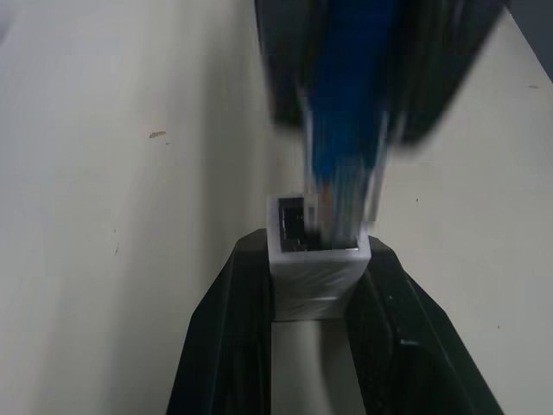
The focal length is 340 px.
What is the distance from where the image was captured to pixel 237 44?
0.504 feet

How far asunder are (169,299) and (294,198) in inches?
2.00

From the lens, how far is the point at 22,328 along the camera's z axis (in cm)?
9.2

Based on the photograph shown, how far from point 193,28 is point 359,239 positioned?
0.454 feet

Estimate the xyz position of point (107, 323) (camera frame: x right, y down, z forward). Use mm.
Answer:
(-47, 32, 93)

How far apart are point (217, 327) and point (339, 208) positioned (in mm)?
31

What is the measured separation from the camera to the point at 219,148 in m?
0.12

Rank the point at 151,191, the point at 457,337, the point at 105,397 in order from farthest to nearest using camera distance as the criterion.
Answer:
1. the point at 151,191
2. the point at 105,397
3. the point at 457,337

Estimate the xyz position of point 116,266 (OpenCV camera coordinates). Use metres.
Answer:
(-0.048, 0.017, 0.101)

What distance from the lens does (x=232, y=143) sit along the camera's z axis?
12.6 centimetres

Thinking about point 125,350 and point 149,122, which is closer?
point 125,350

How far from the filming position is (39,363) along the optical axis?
8.8 cm

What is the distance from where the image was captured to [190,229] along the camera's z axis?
10.8 centimetres

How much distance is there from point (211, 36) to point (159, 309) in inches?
4.86

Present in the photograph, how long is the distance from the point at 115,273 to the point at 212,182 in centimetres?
4.2

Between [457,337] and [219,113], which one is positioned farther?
[219,113]

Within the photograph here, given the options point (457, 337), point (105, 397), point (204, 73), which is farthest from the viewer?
point (204, 73)

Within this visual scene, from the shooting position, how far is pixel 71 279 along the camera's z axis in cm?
9.9

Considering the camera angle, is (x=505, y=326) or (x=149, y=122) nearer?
(x=505, y=326)

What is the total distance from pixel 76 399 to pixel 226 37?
0.486 feet

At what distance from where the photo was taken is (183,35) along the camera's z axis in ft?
0.51

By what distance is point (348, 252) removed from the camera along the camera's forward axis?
0.07 m

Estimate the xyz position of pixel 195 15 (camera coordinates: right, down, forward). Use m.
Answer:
(-0.039, -0.093, 0.163)
